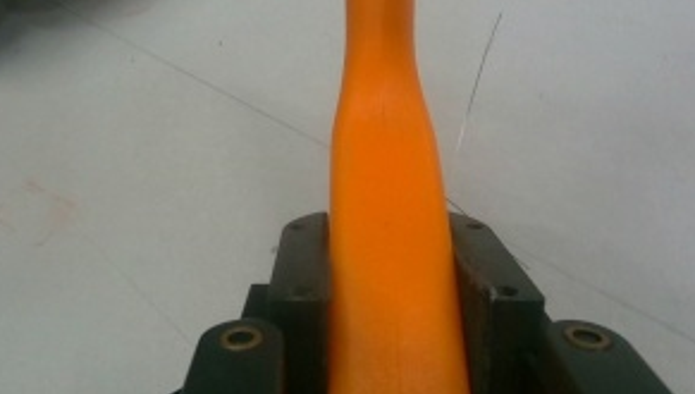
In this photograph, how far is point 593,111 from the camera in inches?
7.56

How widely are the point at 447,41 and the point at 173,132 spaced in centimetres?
13.2

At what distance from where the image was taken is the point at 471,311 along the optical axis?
0.080 m

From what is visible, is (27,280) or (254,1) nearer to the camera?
(27,280)

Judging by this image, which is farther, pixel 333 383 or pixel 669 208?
pixel 669 208

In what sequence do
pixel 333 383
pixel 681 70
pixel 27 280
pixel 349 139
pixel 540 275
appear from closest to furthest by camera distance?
1. pixel 333 383
2. pixel 349 139
3. pixel 540 275
4. pixel 681 70
5. pixel 27 280

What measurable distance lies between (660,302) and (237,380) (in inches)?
5.43

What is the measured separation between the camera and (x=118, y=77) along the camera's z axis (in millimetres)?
281

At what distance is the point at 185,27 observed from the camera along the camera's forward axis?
29.0cm

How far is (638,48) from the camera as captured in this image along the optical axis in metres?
0.203

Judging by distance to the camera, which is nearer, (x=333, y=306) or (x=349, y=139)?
(x=333, y=306)

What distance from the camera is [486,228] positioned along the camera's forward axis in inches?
3.91

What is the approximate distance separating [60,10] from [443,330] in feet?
1.166

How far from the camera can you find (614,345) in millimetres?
69

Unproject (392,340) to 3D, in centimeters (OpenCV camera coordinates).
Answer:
(0.7, 2.2, 7.9)

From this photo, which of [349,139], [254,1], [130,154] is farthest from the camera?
[254,1]

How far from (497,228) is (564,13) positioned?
10.7cm

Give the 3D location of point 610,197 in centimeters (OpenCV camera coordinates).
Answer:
(8.6, 0.0, 17.2)

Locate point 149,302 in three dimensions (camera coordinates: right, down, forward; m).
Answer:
(-0.076, 0.040, 0.194)

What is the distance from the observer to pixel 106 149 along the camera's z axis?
251 mm

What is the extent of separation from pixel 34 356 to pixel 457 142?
0.182 m

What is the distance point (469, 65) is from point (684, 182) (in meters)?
0.092

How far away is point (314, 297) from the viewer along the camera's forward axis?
0.076 meters
